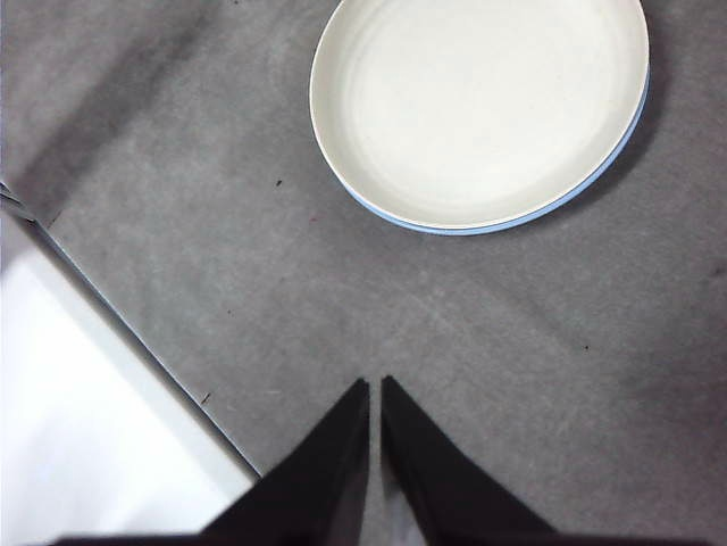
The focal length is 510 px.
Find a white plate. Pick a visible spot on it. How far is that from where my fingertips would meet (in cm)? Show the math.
Where the fingertips would meet: pixel (376, 394), depth ≈ 12.3 cm
White plate: pixel (466, 116), depth ≈ 33.1 cm
Ahead = object depth - fingertip depth = 33.1 - 12.3 = 20.8 cm
Right of the fingertips ≈ 6.0 cm
Down from the fingertips ≈ -13.0 cm
Straight-line distance = √(ahead² + right² + down²) = √(20.8² + 6.0² + (-13.0)²) = 25.3 cm
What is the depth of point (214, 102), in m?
0.41
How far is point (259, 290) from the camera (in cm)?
35.6
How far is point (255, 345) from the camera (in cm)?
34.5
